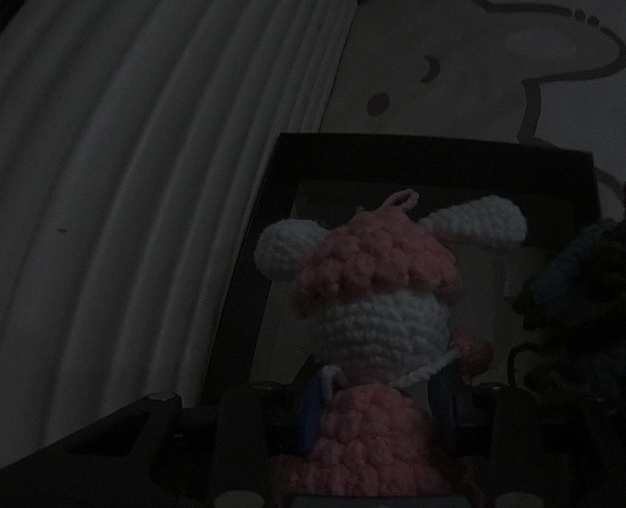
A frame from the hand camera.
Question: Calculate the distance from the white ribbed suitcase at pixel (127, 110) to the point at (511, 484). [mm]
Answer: 148 millimeters

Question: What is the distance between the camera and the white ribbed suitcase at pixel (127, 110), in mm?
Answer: 144 millimeters

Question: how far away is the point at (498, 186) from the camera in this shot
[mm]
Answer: 253 millimeters

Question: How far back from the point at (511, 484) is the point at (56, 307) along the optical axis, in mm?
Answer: 47 millimeters

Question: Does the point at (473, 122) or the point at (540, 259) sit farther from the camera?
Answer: the point at (473, 122)

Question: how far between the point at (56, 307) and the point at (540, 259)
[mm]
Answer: 244 millimeters

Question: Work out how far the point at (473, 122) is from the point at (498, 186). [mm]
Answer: 88 millimeters

